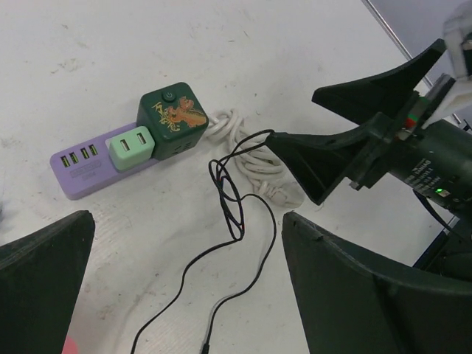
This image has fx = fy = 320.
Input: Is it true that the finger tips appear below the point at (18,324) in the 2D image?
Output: no
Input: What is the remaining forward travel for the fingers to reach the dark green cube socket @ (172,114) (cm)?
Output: 16.9
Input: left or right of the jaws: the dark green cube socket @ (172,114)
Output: left
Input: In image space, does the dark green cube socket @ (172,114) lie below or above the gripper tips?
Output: above
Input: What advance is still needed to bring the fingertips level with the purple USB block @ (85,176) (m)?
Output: 0.135
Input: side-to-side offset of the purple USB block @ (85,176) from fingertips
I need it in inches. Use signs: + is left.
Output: 4.5
